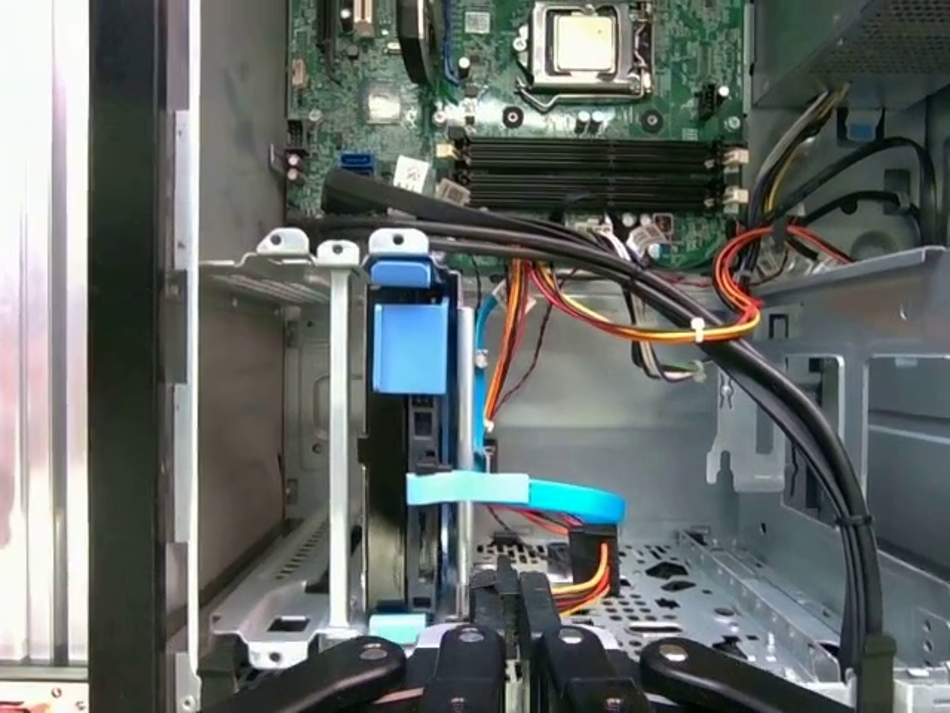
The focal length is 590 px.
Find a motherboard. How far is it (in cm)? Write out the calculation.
Pixel: (536, 107)
Edges: (289, 129), (743, 135)
Size in the image = sqrt((743 - 289)^2 + (135 - 129)^2) = 454 px
Real size: about 24.2 cm
Depth = focal length * real size / size in the image = 590 * 24.2 / 454 = 31.4 cm
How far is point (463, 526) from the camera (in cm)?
18.5
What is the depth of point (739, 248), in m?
0.288
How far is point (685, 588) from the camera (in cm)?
26.2
